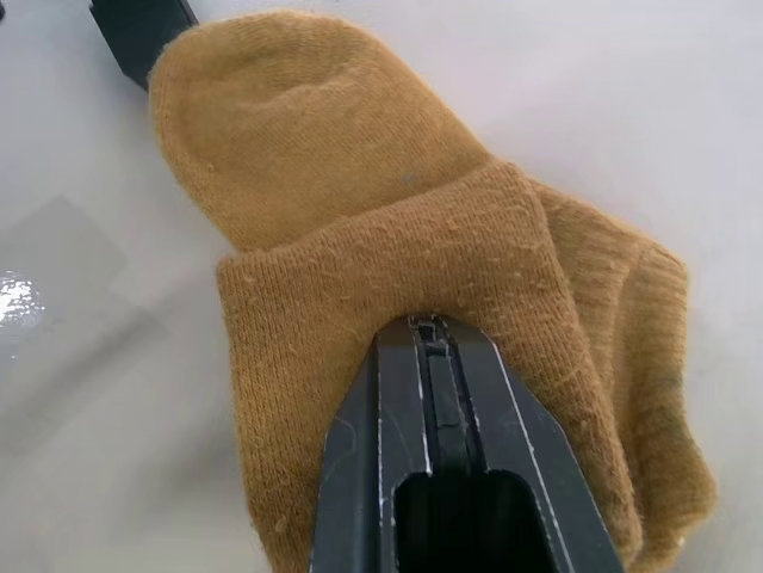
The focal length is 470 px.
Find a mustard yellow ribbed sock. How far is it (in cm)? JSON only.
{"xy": [295, 128], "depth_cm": 11.5}
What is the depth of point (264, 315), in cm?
9.2
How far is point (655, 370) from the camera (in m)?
0.092
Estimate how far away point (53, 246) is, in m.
0.126
